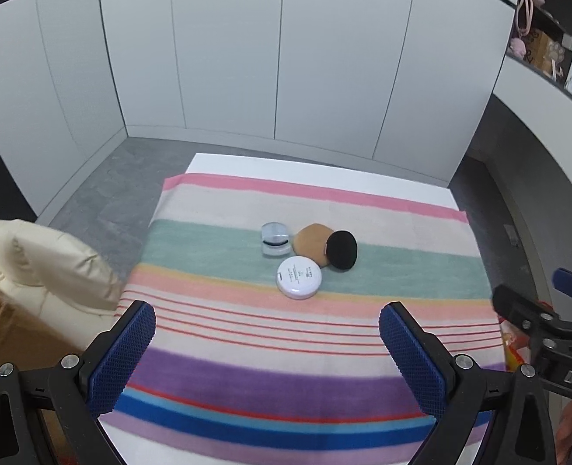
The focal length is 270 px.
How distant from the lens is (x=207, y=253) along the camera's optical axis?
35.5 cm

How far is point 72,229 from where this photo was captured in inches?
34.99

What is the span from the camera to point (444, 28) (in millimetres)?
646

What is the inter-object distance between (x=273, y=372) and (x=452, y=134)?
1.20m

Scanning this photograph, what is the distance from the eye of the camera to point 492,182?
4.559 feet

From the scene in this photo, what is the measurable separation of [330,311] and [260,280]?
0.10m

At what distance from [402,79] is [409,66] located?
0.217 feet

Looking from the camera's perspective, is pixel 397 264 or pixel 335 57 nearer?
pixel 397 264

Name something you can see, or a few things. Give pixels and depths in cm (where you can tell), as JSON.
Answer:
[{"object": "white round compact", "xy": [299, 277], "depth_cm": 32.8}, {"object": "black puff", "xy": [340, 249], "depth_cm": 34.9}, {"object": "tan powder puff", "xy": [311, 239], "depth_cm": 36.8}, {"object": "striped cloth", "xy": [311, 351], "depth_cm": 28.6}, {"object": "small clear case", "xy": [275, 239]}, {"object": "shelf", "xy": [552, 57]}]

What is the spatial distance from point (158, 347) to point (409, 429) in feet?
1.02

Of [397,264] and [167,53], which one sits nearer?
[397,264]

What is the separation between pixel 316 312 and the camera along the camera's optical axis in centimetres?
31.8

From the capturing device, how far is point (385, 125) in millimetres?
1045

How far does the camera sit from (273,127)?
1170 mm

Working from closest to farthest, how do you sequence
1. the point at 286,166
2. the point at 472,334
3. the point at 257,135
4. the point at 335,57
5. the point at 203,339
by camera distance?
the point at 203,339
the point at 472,334
the point at 286,166
the point at 335,57
the point at 257,135

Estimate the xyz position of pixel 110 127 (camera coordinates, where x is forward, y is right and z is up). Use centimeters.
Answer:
(116.2, -95.3, 57.6)

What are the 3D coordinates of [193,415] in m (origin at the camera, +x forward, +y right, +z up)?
(0.224, -0.094, -0.196)

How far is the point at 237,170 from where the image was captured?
0.47 metres
